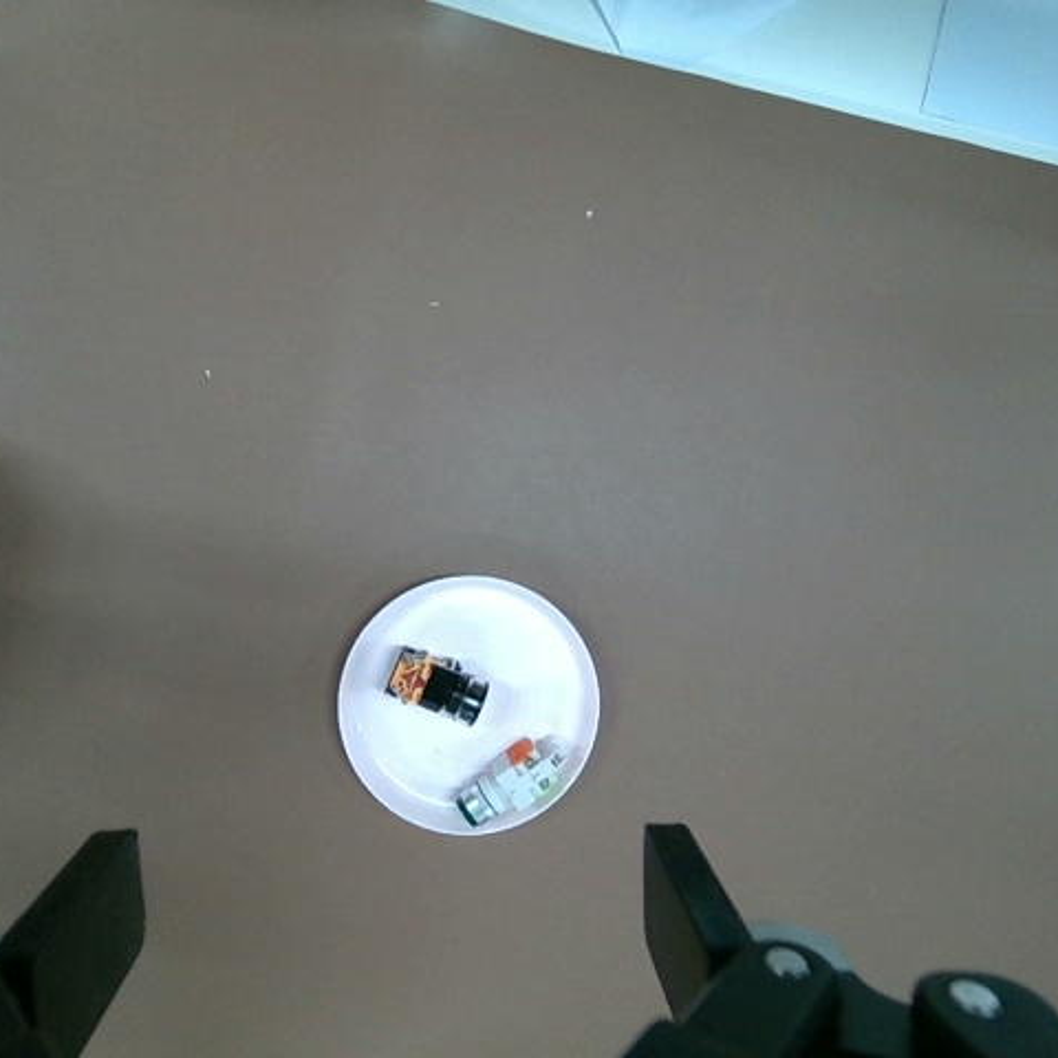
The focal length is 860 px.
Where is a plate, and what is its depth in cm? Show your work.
Position in the image: (415, 759)
Edges: (338, 705), (598, 705)
Apparent span = 598 - 338 = 260 px
True span ≈ 18.5 cm
Depth = focal length * true span / apparent span = 860 * 18.5 / 260 = 61.2 cm
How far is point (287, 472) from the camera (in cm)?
60.8
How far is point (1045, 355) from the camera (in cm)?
62.9
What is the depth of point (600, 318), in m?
0.614
